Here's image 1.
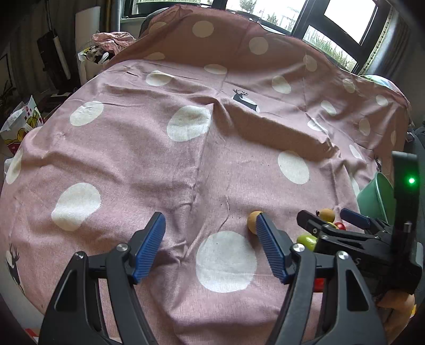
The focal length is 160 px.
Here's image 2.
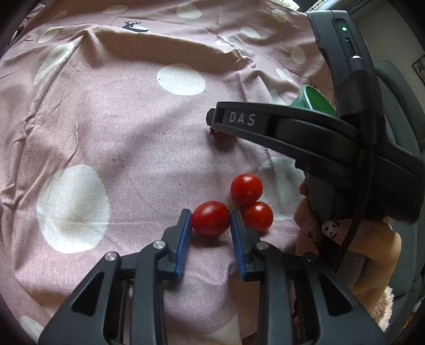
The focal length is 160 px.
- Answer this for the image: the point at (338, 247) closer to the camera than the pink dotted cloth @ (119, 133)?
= yes
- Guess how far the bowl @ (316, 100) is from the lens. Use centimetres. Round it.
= 23
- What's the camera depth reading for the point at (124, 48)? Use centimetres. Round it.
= 15
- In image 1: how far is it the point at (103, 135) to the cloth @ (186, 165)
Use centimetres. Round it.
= 14
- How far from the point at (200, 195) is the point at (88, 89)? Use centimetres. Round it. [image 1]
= 34
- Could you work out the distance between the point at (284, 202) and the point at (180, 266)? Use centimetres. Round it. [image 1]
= 16
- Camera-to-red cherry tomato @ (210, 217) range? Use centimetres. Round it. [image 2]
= 11
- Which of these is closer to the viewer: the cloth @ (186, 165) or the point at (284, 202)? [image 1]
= cloth @ (186, 165)
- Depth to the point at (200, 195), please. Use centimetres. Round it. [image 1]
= 17
